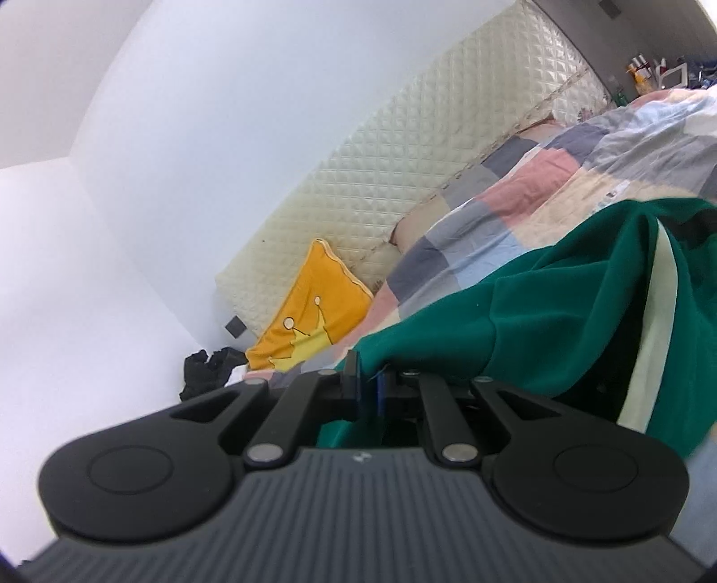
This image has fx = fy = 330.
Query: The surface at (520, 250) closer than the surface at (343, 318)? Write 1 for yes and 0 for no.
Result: 1
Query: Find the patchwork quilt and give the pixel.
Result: (515, 188)
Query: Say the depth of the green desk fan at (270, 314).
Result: I don't see any green desk fan in this image.
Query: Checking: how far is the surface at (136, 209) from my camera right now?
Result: 146.8 cm
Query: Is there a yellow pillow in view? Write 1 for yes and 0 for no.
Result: 1
